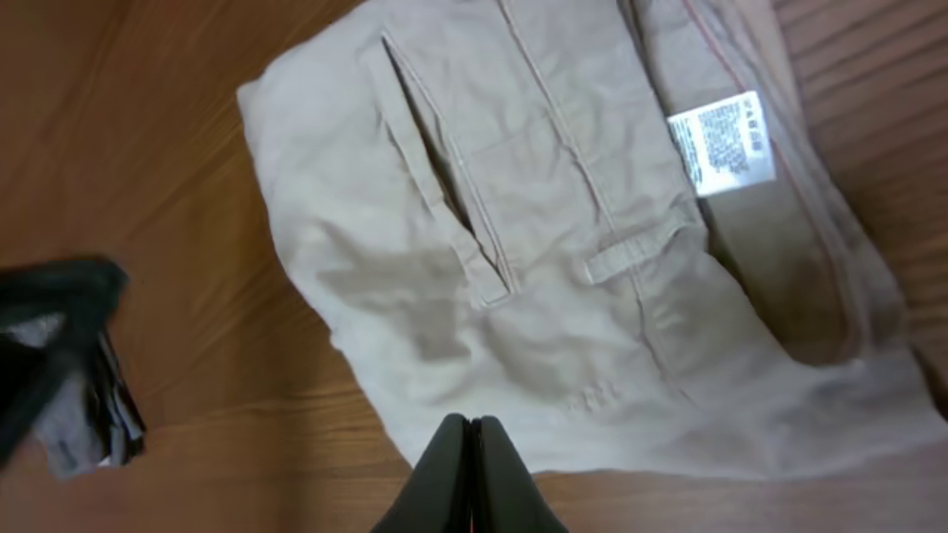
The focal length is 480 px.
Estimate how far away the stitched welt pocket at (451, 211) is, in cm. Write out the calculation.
Physical span ≈ 13.5 cm
Edges: (368, 49), (497, 301)
Apparent span = √((497 − 368)² + (301 − 49)²) = 283 px
Distance = focal length × physical span ÷ apparent span = 480 × 13.5 ÷ 283 = 22.9 cm
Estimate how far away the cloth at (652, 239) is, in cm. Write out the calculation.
Physical span ≈ 28.0 cm
Edges: (274, 239), (865, 239)
Apparent span = 865 − 274 = 591 px
Distance = focal length × physical span ÷ apparent span = 480 × 28.0 ÷ 591 = 22.7 cm
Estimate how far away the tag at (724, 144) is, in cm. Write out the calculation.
Physical span ≈ 3.7 cm
Edges: (712, 104), (737, 186)
Apparent span = √((737 − 712)² + (186 − 104)²) = 86 px
Distance = focal length × physical span ÷ apparent span = 480 × 3.7 ÷ 86 = 20.7 cm
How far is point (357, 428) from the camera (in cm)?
38.7
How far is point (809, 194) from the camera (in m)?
0.20
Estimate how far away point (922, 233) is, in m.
0.19
